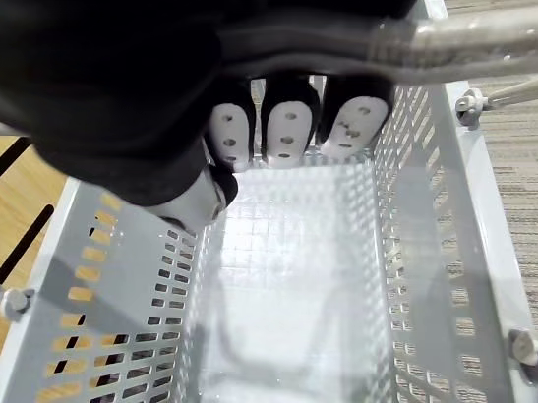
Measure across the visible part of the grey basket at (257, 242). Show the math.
Actual span ≈ 23.6 cm
Opposite edges: (44, 242), (510, 242)
Span in the image = 510 - 44 = 466 px
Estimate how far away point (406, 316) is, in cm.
24.9
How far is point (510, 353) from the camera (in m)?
0.102
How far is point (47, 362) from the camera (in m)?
0.171
